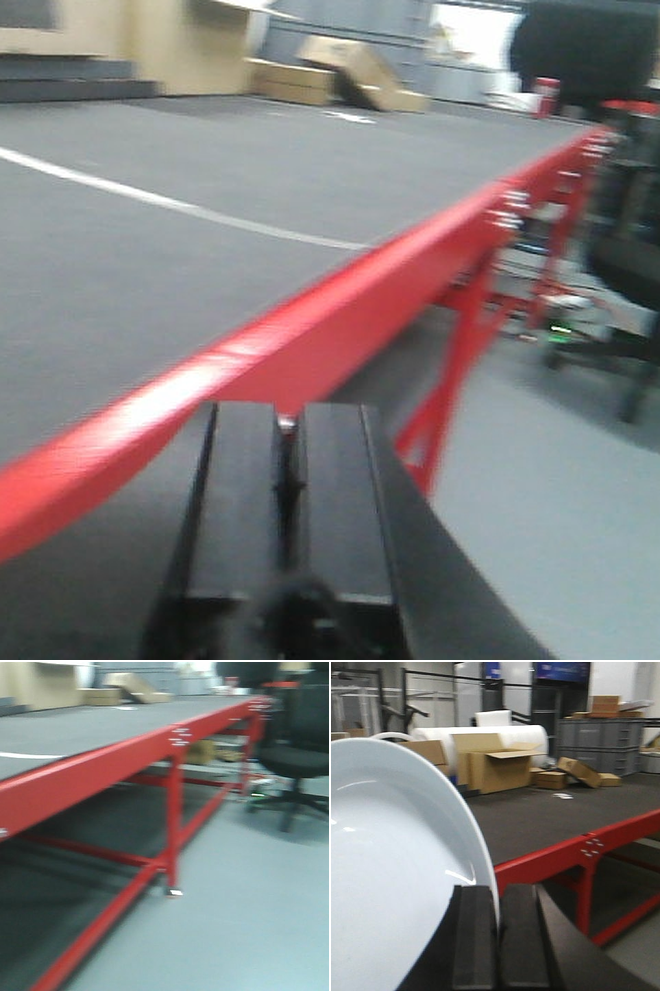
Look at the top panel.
Of the platform near (304, 340) and the surface at (635, 443), the one in front from the camera's view is the platform near (304, 340).
Along the camera's viewing axis, the surface at (192, 35) is 1625 mm out.
Between the surface at (15, 274) and the surface at (484, 210), the nearer to the camera turns out to be the surface at (15, 274).
In this image, the depth of the surface at (147, 85) is roughly 1548 mm.
The surface at (43, 189) sits 769 mm from the camera.
